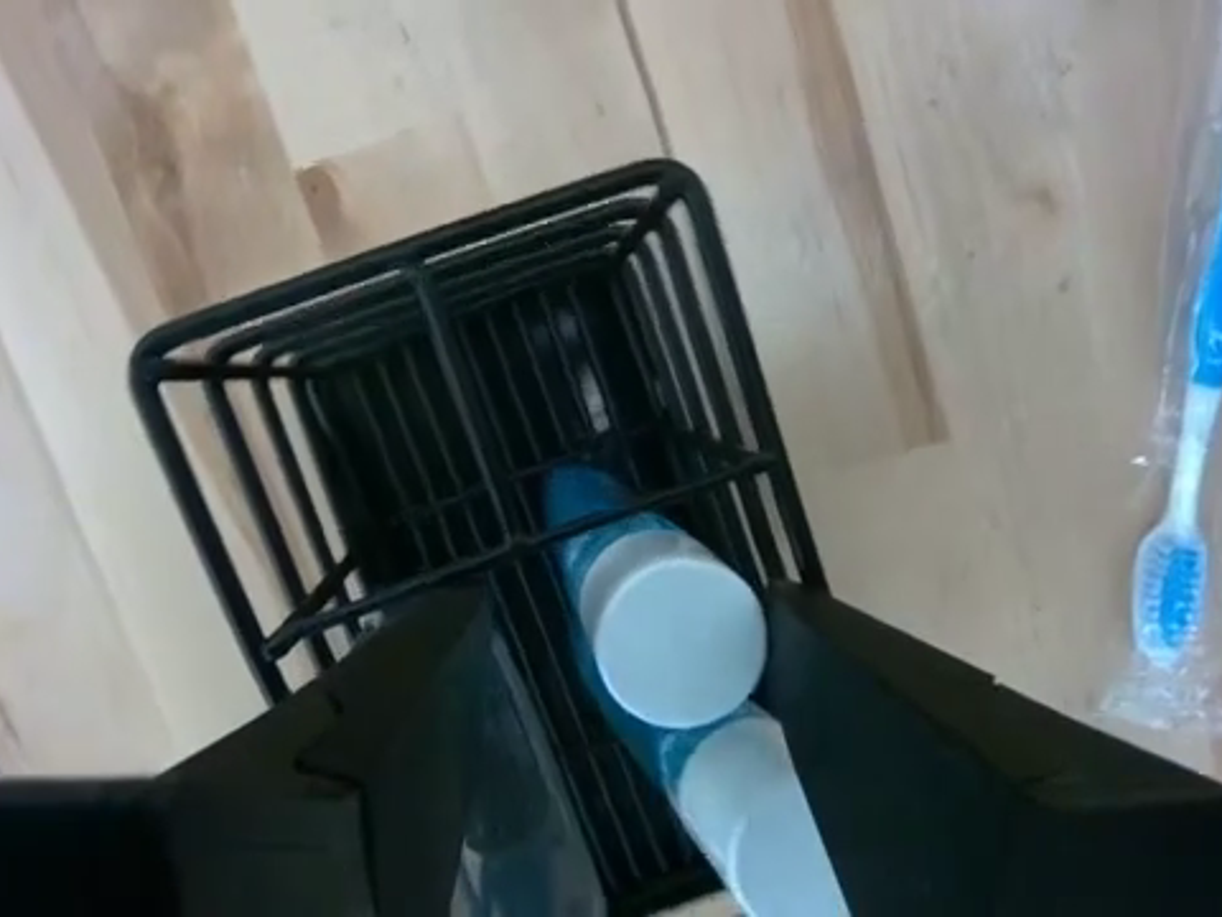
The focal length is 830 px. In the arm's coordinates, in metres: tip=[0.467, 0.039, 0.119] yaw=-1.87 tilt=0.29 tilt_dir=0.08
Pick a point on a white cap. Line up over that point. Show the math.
White cap: pixel (668, 627)
Where the gripper would land: (630, 609)
Offset right in the picture ≈ 0.004 m
Offset up in the picture ≈ -0.001 m
Picture right, in the arm's axes = (cos(yaw), sin(yaw)) = (cos(-1.87), sin(-1.87)) = (-0.295, -0.956)
Picture up, in the arm's axes = (-sin(yaw), cos(yaw)) = (0.956, -0.295)
Move = offset right × picture right + offset up × picture up = 0.004 × (-0.295, -0.956) + (-0.001) × (0.956, -0.295) = (-0.002, -0.004) m
New position = tip + move = (0.467, 0.039) + (-0.002, -0.004) = (0.465, 0.035) m
Length of the move = √((-0.002)² + (-0.004)²) = 0.004 m
Lined up before moving (within 0.02 m)? 0.004 < 0.02, so yes
